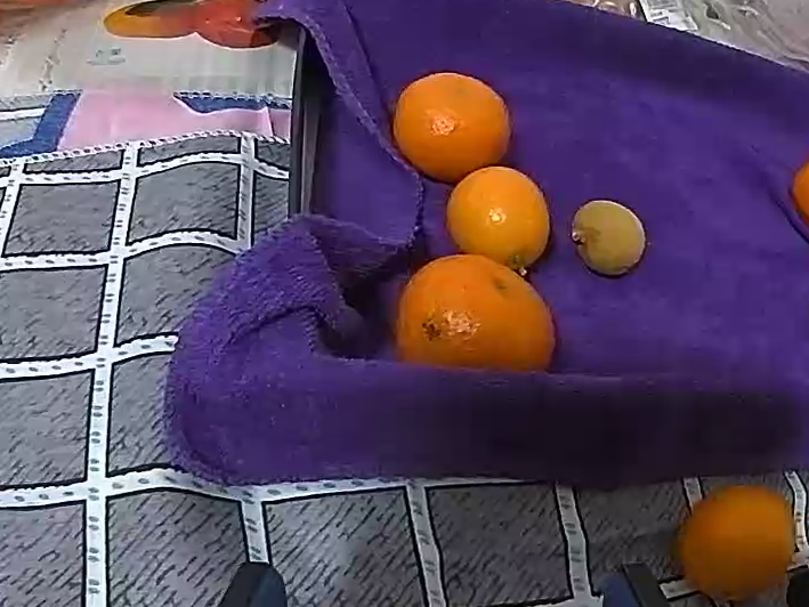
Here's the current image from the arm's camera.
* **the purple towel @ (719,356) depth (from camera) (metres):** 0.227
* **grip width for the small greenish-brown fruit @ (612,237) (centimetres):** 2.6
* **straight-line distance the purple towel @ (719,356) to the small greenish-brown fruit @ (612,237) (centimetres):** 5.5
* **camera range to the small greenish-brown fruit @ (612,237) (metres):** 0.221
